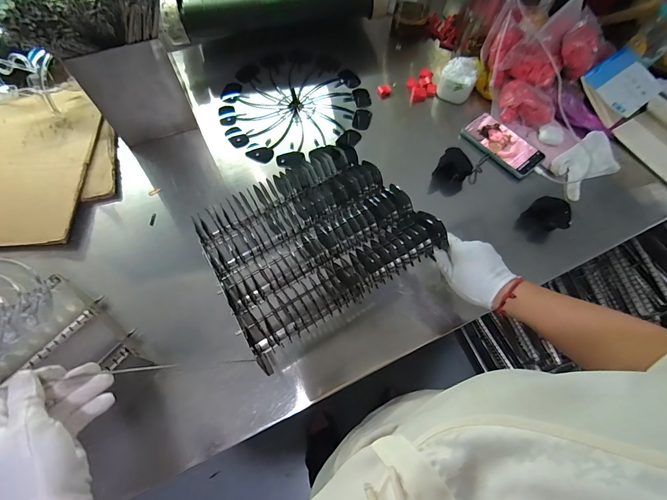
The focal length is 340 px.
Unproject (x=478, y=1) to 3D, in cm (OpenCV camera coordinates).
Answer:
(29.5, -50.8, 70.0)

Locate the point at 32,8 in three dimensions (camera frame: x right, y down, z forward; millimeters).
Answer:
(-385, -309, 439)

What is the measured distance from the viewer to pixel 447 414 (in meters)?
0.256

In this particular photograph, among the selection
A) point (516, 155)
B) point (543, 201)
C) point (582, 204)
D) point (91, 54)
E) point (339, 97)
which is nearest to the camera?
point (91, 54)

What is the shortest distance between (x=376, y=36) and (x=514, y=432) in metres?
0.924

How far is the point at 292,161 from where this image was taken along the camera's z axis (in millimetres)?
701

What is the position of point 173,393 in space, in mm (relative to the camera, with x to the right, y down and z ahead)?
(-257, 230, 550)

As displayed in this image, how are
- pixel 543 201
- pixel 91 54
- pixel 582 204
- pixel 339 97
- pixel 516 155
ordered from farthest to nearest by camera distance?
pixel 582 204 → pixel 339 97 → pixel 516 155 → pixel 543 201 → pixel 91 54

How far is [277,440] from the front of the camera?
1.280 meters

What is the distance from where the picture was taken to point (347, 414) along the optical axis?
1219 mm

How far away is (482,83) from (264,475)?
1.404m

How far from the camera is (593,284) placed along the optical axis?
82.6cm

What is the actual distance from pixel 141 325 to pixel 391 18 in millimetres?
880

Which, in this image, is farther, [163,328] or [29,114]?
[29,114]

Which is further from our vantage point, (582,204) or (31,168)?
(582,204)

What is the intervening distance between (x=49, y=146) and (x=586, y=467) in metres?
0.903

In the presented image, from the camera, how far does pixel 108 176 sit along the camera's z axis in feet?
2.189

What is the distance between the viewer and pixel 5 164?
2.131 ft

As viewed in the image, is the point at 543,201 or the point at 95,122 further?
the point at 95,122

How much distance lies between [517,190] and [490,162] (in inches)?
3.13

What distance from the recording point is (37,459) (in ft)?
0.841

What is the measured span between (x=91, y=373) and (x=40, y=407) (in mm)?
47

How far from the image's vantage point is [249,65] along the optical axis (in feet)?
2.622
